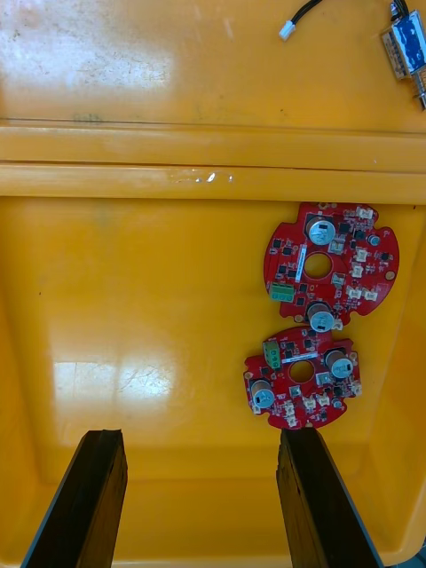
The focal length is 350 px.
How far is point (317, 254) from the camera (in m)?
0.244
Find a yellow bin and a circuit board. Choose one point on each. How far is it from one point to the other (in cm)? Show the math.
Yellow bin: at (142, 188), depth ~ 16.5 cm
Circuit board: at (270, 382), depth ~ 27.4 cm
Offset in the image plane ~ 14.9 cm
Depth offset = 27.4 - 16.5 = 10.9 cm
Distance = sqrt(offset in the image plane**2 + depth offset**2) = sqrt(14.9**2 + 10.9**2) = 18.5 cm
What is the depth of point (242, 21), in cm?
19.6
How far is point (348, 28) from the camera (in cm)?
19.9
